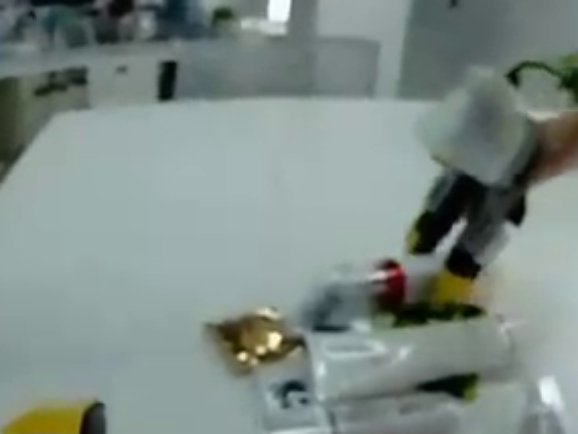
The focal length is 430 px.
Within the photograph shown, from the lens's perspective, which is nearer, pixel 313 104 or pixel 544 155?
pixel 544 155

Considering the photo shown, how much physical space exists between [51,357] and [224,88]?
3.603 feet

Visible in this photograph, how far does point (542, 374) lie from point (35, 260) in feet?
1.662

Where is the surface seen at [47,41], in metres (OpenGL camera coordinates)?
(-2.737, 1.933, -3.976)

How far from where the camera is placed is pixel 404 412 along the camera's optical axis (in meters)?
0.237

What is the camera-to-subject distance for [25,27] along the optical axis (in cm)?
417.6

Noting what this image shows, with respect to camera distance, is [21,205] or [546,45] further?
[546,45]

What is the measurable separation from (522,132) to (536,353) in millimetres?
191

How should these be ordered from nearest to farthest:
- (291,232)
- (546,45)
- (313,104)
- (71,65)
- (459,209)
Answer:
1. (459,209)
2. (291,232)
3. (313,104)
4. (71,65)
5. (546,45)

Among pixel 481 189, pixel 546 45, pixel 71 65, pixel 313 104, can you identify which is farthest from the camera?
pixel 546 45

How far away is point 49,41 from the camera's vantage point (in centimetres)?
398.3

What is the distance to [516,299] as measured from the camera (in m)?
0.388

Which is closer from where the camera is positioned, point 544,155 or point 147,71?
point 544,155

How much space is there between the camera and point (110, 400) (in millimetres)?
267

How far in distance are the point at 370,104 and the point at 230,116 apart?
0.435m

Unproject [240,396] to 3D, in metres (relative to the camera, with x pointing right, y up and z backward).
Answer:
(-0.036, -0.125, -0.282)

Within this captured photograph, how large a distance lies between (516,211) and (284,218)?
0.933ft

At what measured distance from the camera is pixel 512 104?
0.259 m

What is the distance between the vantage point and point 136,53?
2.166 meters

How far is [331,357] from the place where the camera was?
0.980 feet

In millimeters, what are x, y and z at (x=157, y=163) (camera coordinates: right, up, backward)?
(-216, 87, -678)

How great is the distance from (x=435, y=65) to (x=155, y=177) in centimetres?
315.5

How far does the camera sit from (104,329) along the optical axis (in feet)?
1.089
